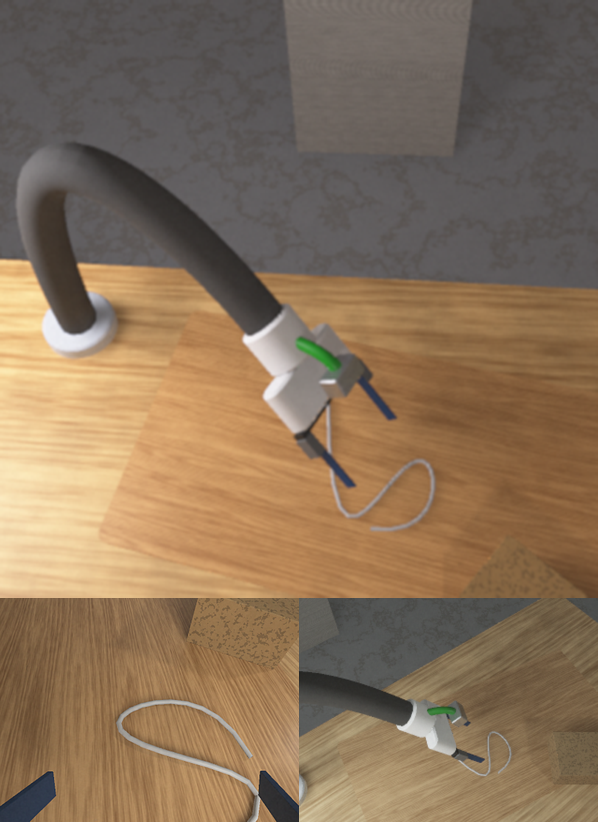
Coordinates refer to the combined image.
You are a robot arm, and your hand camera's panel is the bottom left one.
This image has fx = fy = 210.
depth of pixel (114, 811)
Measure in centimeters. about 11.9 cm
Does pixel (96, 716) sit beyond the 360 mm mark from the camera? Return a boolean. false
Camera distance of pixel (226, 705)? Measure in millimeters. about 174 mm
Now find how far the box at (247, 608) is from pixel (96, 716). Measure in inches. about 6.2 in
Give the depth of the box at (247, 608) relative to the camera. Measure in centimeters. about 17.8 cm
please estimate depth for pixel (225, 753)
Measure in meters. about 0.146 m
